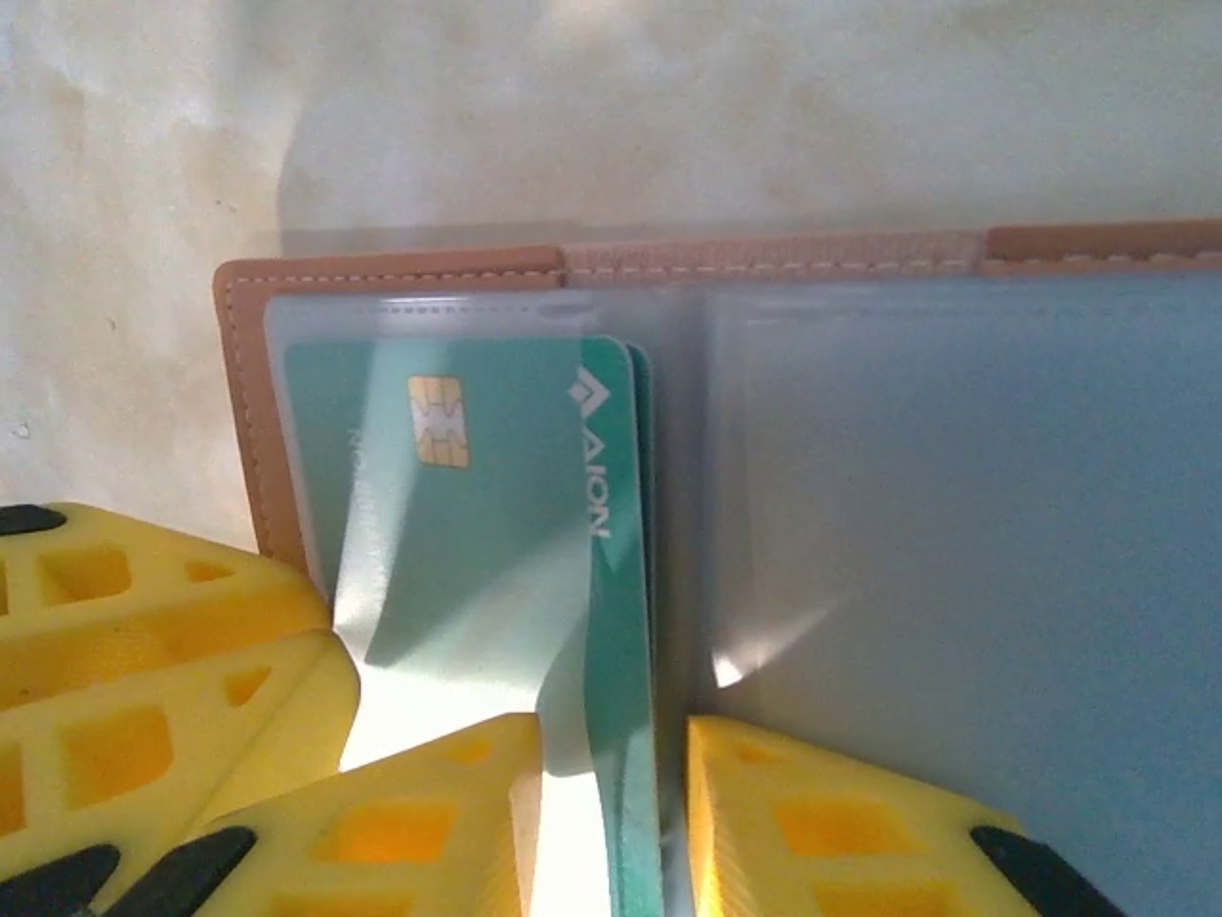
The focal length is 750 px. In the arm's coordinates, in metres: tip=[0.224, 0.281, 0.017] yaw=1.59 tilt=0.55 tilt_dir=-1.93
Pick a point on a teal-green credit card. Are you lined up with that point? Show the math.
Teal-green credit card: at (468, 476)
Spot straight below the gripper: (616, 750)
Offset right in the picture: about -0.018 m
Offset up in the picture: about 0.033 m
Picture right, in the arm's axes = (cos(yaw), sin(yaw)) = (cos(1.59), sin(1.59)) = (-0.019, 1.000)
Picture up, in the arm's axes = (-sin(yaw), cos(yaw)) = (-1.000, -0.019)
Move = offset right * picture right + offset up * picture up = -0.018 * (-0.019, 1.000) + 0.033 * (-1.000, -0.019) = (-0.033, -0.019) m
Target = tip + move = (0.224, 0.281) + (-0.033, -0.019) = (0.191, 0.262) m
Distance to move = sqrt((-0.033)^2 + (-0.019)^2) = 0.038 m
Lined up (within 0.02 m)? 0.038 >= 0.02, so no
